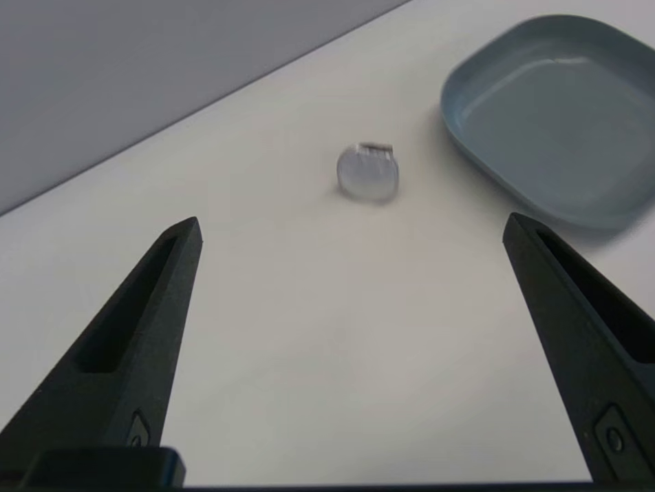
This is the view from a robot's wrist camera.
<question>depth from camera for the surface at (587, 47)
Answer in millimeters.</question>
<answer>The camera is 294 mm from the surface at (587, 47).</answer>
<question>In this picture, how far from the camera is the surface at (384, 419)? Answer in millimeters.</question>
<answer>Maybe 217 mm.</answer>
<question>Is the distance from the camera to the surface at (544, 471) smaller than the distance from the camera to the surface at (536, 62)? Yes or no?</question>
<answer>yes</answer>
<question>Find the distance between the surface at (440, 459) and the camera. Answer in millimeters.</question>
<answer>Roughly 207 mm from the viewpoint.</answer>
